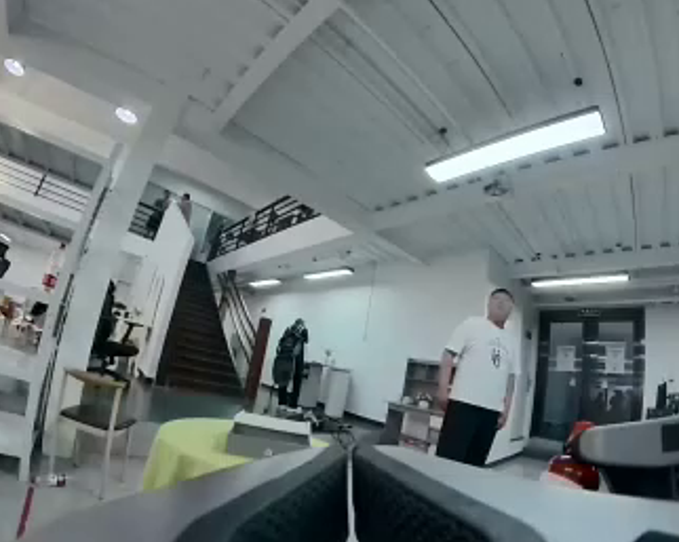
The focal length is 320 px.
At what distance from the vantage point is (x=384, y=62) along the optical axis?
182.7 cm

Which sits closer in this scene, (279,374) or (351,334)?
(279,374)

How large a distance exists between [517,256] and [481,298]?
903 millimetres

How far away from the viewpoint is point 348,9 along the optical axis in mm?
1349

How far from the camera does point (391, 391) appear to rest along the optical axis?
13.436ft

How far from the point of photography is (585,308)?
468.8cm

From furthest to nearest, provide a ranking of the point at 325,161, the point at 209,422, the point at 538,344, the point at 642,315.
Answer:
the point at 538,344 > the point at 642,315 > the point at 325,161 > the point at 209,422

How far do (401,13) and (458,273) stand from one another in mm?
3170

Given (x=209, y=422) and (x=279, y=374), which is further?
(x=279, y=374)

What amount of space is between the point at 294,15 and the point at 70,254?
182.5 cm

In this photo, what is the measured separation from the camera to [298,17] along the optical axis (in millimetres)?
1530

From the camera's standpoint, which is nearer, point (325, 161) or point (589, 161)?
point (589, 161)

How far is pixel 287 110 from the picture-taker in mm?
2407

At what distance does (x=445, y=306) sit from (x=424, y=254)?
2.772 feet

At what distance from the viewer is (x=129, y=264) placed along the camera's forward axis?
582.5 cm

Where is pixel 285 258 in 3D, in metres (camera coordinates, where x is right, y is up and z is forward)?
(-0.865, 0.208, 5.082)

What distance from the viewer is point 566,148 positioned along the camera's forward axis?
2.08m

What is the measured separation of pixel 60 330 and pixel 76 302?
0.22 metres

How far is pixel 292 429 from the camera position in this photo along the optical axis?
3.026ft

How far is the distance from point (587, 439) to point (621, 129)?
2638 millimetres

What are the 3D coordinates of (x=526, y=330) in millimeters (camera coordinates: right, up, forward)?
(3050, -938, 4688)

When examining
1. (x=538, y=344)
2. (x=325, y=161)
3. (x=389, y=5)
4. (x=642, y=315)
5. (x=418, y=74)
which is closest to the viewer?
(x=389, y=5)

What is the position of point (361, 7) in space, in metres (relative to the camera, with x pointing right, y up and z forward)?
(0.115, 1.464, 1.496)
